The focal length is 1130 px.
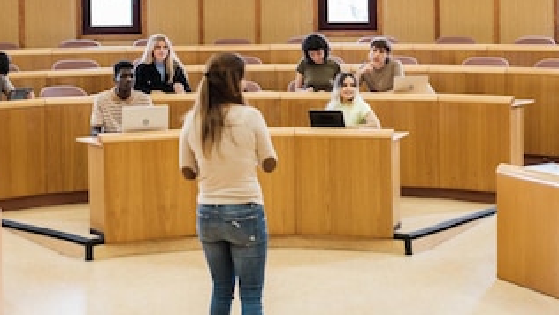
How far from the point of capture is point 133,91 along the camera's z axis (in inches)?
340

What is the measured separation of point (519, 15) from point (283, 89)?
453cm

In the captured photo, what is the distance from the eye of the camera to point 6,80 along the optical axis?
9564 millimetres

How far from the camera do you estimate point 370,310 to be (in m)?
6.43

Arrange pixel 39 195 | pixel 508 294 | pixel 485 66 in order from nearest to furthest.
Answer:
pixel 508 294 → pixel 39 195 → pixel 485 66

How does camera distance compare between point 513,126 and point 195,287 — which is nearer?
point 195,287

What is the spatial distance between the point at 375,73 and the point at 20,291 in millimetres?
4287

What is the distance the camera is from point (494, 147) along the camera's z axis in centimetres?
940

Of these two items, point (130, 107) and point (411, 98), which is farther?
point (411, 98)

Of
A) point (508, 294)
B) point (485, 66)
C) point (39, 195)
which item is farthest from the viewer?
point (485, 66)

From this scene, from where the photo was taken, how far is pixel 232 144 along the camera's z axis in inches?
186

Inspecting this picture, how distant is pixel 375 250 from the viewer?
7842mm

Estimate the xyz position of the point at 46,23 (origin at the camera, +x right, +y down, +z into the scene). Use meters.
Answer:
(-2.98, -1.71, 14.31)

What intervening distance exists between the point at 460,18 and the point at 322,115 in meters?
7.32

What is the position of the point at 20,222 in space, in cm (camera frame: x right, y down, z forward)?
(-197, 49, 852)

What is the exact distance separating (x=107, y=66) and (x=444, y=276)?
657 cm

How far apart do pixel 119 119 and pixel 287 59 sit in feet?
17.7

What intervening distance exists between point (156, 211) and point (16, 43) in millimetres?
7113

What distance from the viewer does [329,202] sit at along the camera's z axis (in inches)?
312

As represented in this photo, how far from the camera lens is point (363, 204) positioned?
25.8 ft

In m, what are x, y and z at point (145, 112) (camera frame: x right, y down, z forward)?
(-0.92, -0.31, 7.77)

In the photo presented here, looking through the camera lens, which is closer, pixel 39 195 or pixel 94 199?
pixel 94 199

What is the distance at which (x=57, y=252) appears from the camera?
25.5ft
